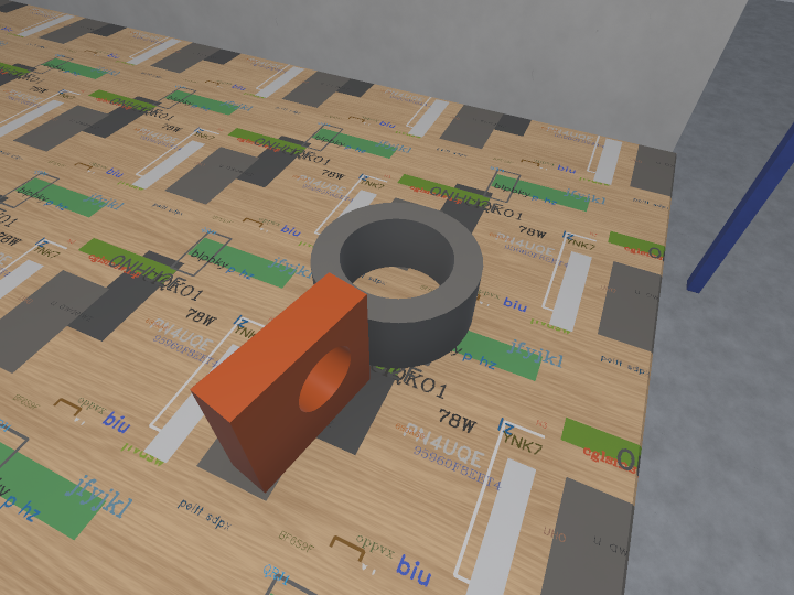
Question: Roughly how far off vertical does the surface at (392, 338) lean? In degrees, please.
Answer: 0 degrees

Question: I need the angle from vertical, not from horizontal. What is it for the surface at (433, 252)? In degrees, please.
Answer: 0 degrees

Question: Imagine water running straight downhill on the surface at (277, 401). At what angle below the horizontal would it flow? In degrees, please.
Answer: 90 degrees

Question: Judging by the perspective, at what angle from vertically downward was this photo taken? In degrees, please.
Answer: 41 degrees

